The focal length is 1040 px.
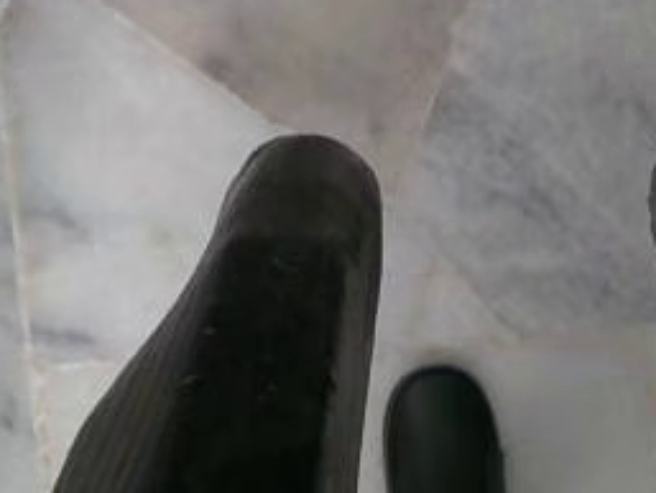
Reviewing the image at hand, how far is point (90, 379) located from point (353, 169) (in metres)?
0.597

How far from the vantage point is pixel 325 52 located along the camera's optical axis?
2.190ft

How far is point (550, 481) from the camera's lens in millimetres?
664

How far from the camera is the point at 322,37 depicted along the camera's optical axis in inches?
26.27

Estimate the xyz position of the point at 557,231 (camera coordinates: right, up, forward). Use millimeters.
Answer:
(149, 9, 660)

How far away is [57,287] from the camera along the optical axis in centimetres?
67.8

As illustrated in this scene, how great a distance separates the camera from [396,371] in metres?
0.669

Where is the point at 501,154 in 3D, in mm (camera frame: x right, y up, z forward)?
(113, 59, 661)

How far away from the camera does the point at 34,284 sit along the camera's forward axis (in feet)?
2.226

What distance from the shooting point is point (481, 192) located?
0.663 meters

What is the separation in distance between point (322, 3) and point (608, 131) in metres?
0.205

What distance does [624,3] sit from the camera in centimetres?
65.4

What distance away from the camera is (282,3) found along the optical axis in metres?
0.669

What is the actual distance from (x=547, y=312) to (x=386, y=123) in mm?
160

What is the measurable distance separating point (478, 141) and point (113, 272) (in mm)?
247

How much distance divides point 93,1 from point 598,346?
0.396 metres

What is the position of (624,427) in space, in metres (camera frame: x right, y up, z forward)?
(0.190, -0.116, 0.659)

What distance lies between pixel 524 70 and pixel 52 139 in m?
0.308
